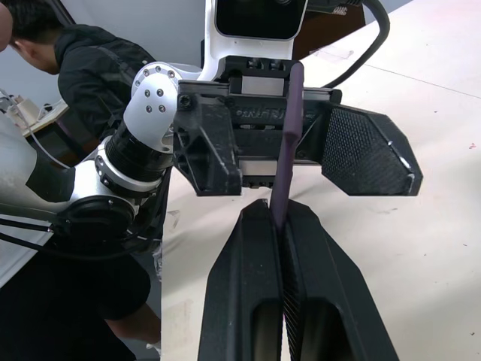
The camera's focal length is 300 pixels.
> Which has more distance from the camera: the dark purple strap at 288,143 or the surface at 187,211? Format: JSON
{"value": "surface at 187,211"}
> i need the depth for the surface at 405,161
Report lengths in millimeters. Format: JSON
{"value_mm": 78}
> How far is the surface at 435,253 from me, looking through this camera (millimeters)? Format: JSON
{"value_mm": 208}
